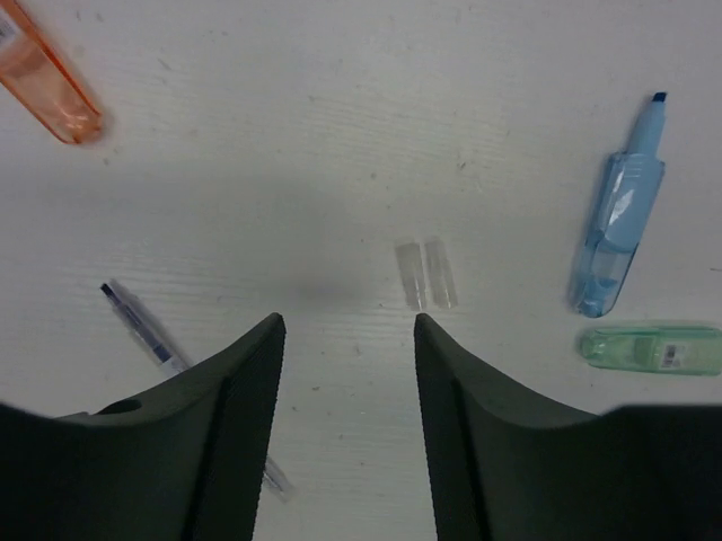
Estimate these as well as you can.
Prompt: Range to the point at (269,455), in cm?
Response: 23.2cm

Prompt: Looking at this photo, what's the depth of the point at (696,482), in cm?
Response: 3.1cm

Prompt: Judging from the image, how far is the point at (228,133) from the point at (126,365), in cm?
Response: 12.2cm

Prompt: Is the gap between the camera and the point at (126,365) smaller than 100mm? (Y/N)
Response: N

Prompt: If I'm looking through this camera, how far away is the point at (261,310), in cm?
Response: 21.5cm

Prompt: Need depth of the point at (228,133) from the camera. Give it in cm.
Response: 19.7cm

